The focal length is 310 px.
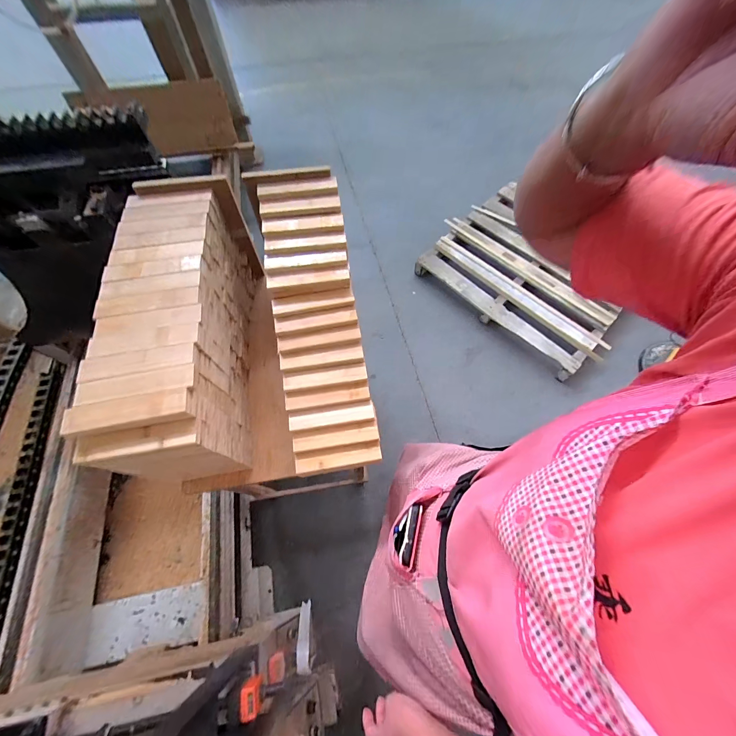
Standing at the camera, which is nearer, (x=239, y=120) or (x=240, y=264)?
(x=240, y=264)

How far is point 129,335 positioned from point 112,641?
3.892 ft

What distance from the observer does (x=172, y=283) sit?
57.3 cm

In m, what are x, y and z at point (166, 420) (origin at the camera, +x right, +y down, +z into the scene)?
(-0.314, 0.082, 0.487)

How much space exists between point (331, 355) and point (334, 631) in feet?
3.487

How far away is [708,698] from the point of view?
0.428ft

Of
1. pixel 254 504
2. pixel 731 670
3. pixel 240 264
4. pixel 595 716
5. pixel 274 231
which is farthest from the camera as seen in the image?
pixel 254 504

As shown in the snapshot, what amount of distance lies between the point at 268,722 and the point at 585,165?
49.51 inches

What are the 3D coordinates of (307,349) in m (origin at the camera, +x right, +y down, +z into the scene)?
(-0.132, -0.041, 0.686)

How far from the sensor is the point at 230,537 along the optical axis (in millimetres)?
1025

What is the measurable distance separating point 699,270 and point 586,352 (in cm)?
151.6

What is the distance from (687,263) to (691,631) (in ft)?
0.725

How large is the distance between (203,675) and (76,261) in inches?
45.87

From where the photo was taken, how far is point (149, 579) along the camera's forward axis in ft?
3.830

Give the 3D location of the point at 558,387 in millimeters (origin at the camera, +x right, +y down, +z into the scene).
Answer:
(924, 93, 1518)

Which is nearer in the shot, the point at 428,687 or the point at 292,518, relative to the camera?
the point at 428,687

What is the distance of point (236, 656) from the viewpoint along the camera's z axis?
2.344ft

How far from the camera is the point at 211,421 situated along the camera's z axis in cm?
55.8

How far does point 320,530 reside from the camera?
1.270 m

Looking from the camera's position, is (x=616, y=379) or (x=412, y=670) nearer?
(x=412, y=670)

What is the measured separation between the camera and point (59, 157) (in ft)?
2.547

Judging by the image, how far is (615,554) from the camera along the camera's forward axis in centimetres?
18.3

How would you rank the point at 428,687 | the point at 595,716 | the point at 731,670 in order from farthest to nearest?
the point at 428,687 → the point at 595,716 → the point at 731,670
